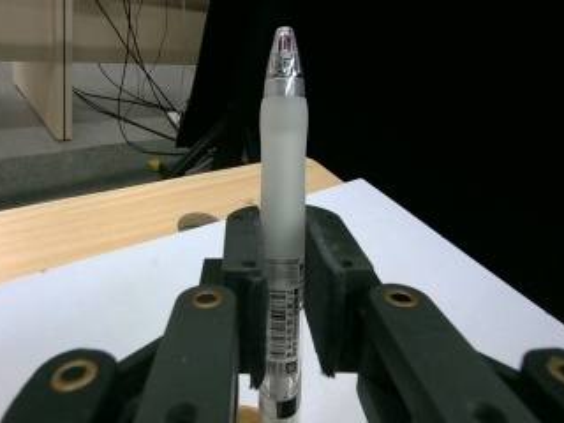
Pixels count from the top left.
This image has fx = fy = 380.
Report the depth value at the surface at (80, 286). Tell me briefly.
Answer: 25.6 cm.
How far does the surface at (69, 53) lie from the point of view of this shot? Answer in a sentence.
Answer: I'd say 133.7 cm.
In terms of distance from the camera, does the surface at (50, 311) exceed the surface at (124, 173)?
Answer: No
Along the optical axis, what's the offset from the surface at (358, 240) to the surface at (23, 194)? Answer in a sentence.
Answer: My estimate is 81.5 cm.
what is distance of the surface at (43, 214) to the camera
Tell me briefly.
Answer: Depth: 32.1 cm.
Distance between the surface at (69, 53) and the surface at (80, 286) please
Tell me briefly.
Answer: Around 140.8 cm, point to point.
I need the actual distance from the surface at (124, 173) to the surface at (358, 240), not the on-screen one. Tell me briefly.
Answer: Looks like 132.2 cm.
